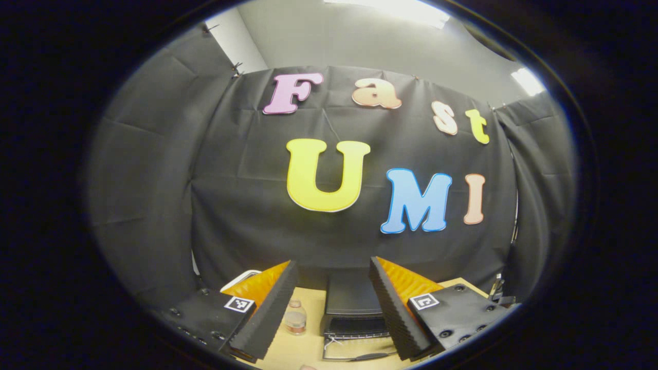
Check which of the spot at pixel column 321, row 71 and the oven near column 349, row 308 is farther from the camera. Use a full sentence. Looking at the spot at pixel column 321, row 71 and the oven near column 349, row 308, the one further back is the spot at pixel column 321, row 71.
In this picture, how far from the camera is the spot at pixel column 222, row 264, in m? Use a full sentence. The distance between the lens and the spot at pixel column 222, row 264 is 0.621 meters.
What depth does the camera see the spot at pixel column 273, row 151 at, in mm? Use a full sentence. In this image, the depth of the spot at pixel column 273, row 151 is roughly 679 millimeters.
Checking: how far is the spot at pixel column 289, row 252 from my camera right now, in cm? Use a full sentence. The estimated depth of the spot at pixel column 289, row 252 from the camera is 64.5 centimeters.
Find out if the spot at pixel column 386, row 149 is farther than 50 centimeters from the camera yes
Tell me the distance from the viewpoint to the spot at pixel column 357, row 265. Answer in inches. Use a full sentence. The depth of the spot at pixel column 357, row 265 is 25.4 inches.
